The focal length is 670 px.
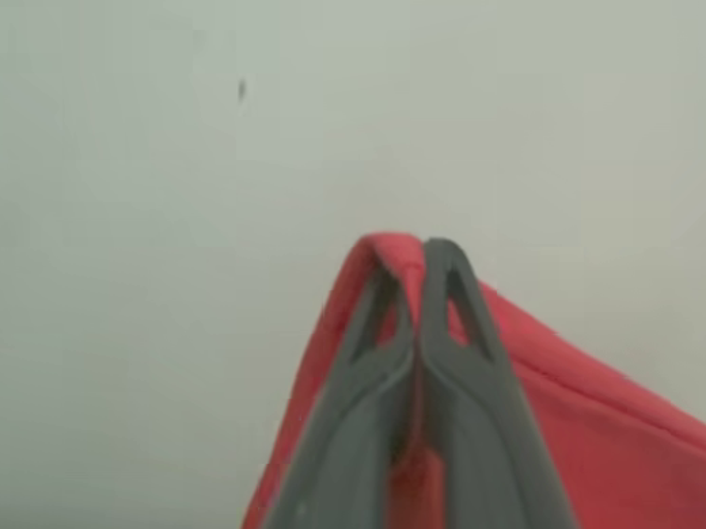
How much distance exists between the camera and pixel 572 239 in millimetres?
417

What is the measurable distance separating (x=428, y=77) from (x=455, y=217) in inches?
3.42

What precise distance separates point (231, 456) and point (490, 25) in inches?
12.37

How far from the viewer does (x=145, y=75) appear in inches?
12.44

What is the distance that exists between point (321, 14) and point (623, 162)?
0.693 ft

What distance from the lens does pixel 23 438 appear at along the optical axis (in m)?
0.402

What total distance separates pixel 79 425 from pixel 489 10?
0.335 metres

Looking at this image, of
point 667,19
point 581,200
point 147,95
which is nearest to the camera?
point 147,95

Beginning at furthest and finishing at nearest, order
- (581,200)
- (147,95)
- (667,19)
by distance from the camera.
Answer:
(581,200), (667,19), (147,95)

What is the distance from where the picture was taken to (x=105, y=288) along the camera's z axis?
0.365 metres

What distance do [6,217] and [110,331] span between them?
0.272 feet

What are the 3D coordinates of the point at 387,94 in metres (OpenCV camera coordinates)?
(0.020, -0.090, 0.345)

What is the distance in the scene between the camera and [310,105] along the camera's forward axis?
339mm

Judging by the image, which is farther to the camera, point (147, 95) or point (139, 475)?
point (139, 475)

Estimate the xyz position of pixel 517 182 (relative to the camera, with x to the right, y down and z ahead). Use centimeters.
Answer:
(10.1, -5.0, 38.8)

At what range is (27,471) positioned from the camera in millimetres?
415

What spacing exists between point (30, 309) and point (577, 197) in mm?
322

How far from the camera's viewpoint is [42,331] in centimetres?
37.0

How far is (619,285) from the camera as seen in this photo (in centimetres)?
44.7

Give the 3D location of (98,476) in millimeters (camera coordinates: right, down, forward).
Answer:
(-158, 134, 429)

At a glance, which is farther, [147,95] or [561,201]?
[561,201]

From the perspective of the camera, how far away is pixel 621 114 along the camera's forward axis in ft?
1.257

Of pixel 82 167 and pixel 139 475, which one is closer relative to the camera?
pixel 82 167
